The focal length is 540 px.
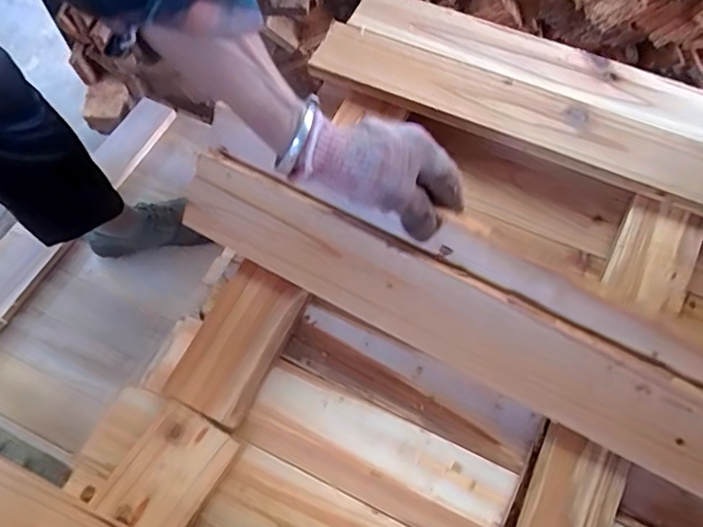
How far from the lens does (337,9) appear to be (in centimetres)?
92.7

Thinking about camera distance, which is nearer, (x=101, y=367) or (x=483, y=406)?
(x=483, y=406)

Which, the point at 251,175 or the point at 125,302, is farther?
the point at 125,302

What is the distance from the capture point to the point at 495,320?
0.43m

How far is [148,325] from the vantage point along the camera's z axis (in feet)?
2.89

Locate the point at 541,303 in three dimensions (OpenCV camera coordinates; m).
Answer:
(0.153, 0.031, 0.431)

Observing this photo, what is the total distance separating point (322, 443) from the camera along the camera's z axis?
0.46 m

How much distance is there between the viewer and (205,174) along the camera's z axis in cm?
49.4

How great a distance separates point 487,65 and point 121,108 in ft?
2.59

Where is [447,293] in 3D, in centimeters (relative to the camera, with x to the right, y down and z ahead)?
(7.8, 2.4, 43.7)

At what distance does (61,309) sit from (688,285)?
0.88m

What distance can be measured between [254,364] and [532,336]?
0.23 meters

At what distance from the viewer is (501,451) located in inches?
17.95

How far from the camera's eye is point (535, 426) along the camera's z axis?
461 mm

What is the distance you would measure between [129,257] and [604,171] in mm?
738

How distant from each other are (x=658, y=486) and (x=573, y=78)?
1.288ft

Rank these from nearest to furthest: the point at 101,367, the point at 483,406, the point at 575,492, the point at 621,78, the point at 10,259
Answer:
the point at 575,492 → the point at 483,406 → the point at 621,78 → the point at 101,367 → the point at 10,259

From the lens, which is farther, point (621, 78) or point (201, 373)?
point (621, 78)

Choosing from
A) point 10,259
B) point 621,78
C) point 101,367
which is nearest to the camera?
point 621,78

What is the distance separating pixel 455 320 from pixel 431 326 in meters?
0.02

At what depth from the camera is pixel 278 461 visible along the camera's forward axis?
462mm

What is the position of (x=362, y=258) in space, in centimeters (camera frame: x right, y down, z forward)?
(0.9, -0.4, 45.7)

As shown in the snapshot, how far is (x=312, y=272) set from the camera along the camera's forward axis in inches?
18.71
